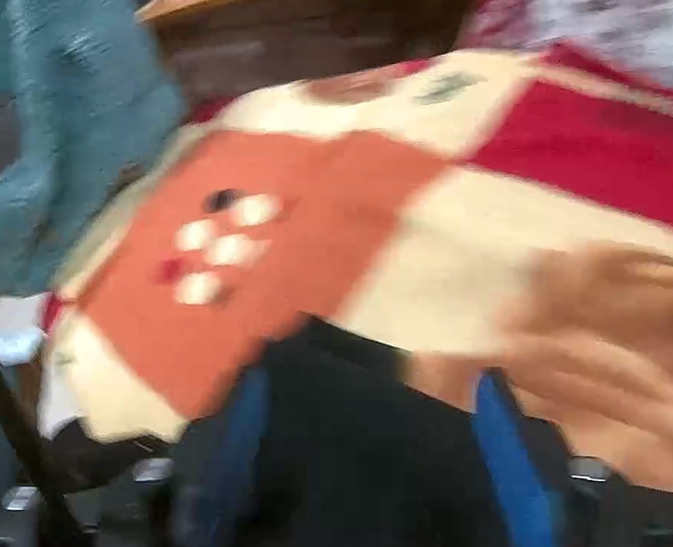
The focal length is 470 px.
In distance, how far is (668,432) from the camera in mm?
174

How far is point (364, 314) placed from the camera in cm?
28.4

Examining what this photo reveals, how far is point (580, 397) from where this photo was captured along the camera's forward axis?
204 mm

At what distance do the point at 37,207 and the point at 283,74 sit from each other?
0.813 meters

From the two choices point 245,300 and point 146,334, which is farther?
point 146,334

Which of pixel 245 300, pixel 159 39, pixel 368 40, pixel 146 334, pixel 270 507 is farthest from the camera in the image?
pixel 159 39

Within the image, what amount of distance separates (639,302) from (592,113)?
170mm

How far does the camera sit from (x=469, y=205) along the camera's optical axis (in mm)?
286

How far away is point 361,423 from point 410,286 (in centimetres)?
10.9

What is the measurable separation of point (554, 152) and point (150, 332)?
0.343 m

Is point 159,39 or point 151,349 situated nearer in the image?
point 151,349

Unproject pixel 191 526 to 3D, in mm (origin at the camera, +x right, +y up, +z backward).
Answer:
(-26, -44, -71)

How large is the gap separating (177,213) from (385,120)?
0.726 feet

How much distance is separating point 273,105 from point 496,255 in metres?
0.325

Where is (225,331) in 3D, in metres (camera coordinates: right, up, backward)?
(-0.080, -0.042, -0.327)

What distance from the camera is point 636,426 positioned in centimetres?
18.3

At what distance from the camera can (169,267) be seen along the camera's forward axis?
15.85 inches

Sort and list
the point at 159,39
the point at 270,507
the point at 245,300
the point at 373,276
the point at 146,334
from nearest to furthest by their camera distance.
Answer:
the point at 270,507 < the point at 373,276 < the point at 245,300 < the point at 146,334 < the point at 159,39

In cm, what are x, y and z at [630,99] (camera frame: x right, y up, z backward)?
(22.8, 13.5, -29.5)

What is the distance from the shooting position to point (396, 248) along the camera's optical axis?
292 millimetres

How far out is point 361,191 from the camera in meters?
0.323

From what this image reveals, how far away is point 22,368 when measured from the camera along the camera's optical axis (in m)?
0.177

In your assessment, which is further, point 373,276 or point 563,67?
point 563,67
